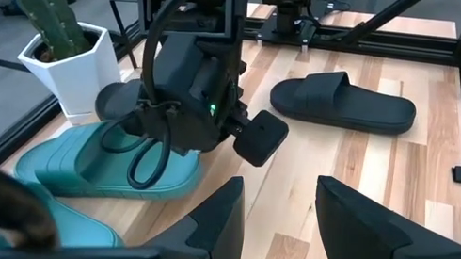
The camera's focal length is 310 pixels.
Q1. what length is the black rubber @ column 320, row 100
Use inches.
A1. It measures roughly 9.4 in.

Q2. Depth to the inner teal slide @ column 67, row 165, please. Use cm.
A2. I'd say 39.8 cm.

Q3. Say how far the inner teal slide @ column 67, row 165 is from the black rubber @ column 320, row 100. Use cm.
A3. I'd say 37.7 cm.

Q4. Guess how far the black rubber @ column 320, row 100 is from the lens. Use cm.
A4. It's 49.2 cm away.

